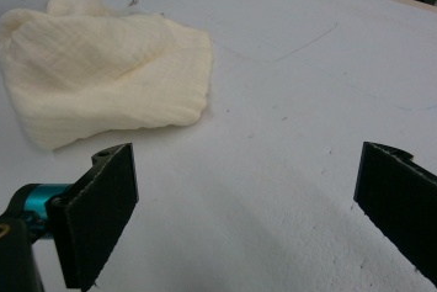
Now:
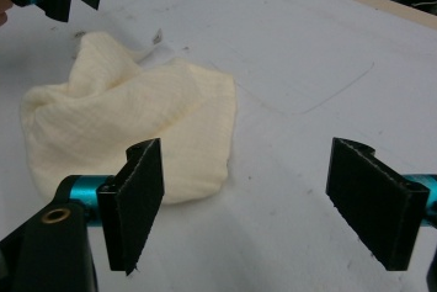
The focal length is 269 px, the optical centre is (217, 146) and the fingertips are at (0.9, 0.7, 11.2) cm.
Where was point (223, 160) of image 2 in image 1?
[202, 93]
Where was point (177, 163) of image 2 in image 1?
[158, 90]
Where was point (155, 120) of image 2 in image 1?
[135, 53]
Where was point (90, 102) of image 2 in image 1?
[70, 19]
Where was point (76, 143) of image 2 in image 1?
[57, 62]
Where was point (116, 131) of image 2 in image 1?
[97, 55]
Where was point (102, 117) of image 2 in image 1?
[83, 36]
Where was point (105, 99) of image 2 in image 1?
[85, 19]
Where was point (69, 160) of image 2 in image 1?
[49, 82]
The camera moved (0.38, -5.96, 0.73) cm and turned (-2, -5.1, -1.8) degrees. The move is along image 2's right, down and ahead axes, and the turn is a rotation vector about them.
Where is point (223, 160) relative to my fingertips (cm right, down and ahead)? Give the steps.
In image 1: (202, 93)
Lens distortion: small
Without the rotation = (202, 93) rotated by (2, 5.1, 1.8) degrees = (228, 83)
Parallax in y = 83 - 160 = -77 px
Pixels from centre = 83 - 146 = -63 px
Depth = (focal length * move down - pixels from centre * move ahead) / parallax = (269 * (-5.96) - (-63) * 0.73) / (-77) = (-1603.24 - (-45.99)) / (-77) = -1557.25 / (-77) = 20.2 cm
Right of the camera = (x - centre x) * depth / focal length = (223 - 217) * 20.2 / 269 = 0.5 cm
Down from the camera = (y - centre y) * depth / focal length = (160 - 146) * 20.2 / 269 = 1.1 cm
From the fingertips = (right, down, depth) - fingertips = (0.5, 1.1, 20.2) - (0.9, 0.7, 11.2) = (-0.4, 0.4, 9.0) cm
Between the fingers? no
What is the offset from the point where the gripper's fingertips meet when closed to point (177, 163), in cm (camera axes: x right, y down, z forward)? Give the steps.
In image 1: (158, 90)
Lens distortion: small
Without the rotation = (158, 90) rotated by (2, 5.1, 1.8) degrees = (184, 80)
Parallax in y = 80 - 163 = -83 px
Pixels from centre = 80 - 146 = -66 px
Depth = (focal length * move down - pixels from centre * move ahead) / parallax = (269 * (-5.96) - (-66) * 0.73) / (-83) = (-1603.24 - (-48.18)) / (-83) = -1555.06 / (-83) = 18.7 cm
Right of the camera = (x - centre x) * depth / focal length = (177 - 217) * 18.7 / 269 = -2.8 cm
Down from the camera = (y - centre y) * depth / focal length = (163 - 146) * 18.7 / 269 = 1.2 cm
From the fingertips = (right, down, depth) - fingertips = (-2.8, 1.2, 18.7) - (0.9, 0.7, 11.2) = (-3.7, 0.5, 7.5) cm
Between the fingers? no
